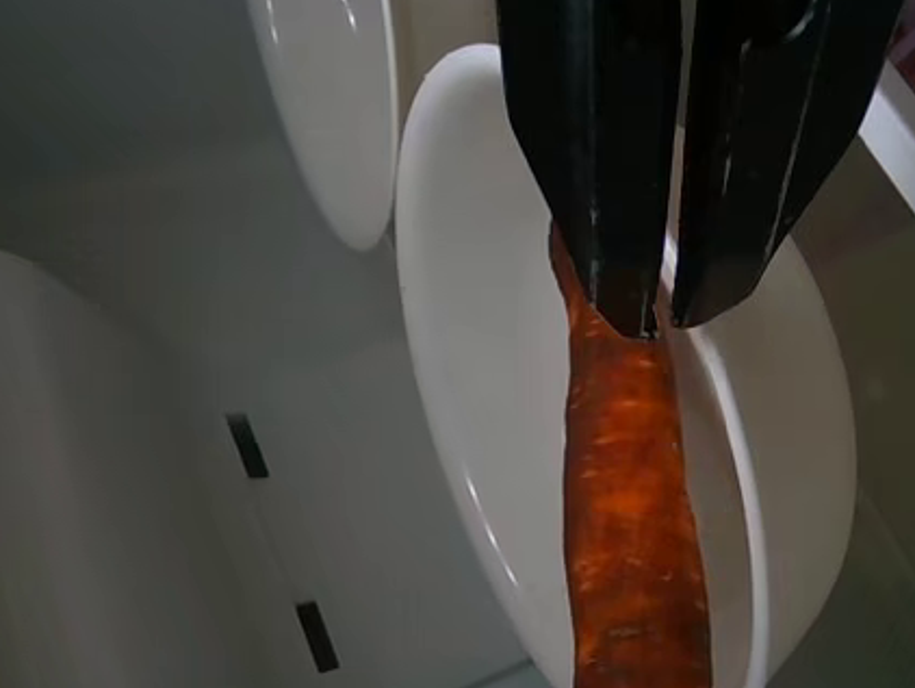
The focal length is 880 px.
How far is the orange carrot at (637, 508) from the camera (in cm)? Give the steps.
True span ≈ 2.0 cm
Edge pixels: (564, 513), (690, 506)
Span in the image = sqrt((690 - 564)^2 + (513 - 506)^2) = 126 px
Distance = focal length * true span / span in the image = 880 * 2.0 / 126 = 14.0 cm
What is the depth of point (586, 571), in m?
0.137
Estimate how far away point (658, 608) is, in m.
0.132
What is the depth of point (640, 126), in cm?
7.0
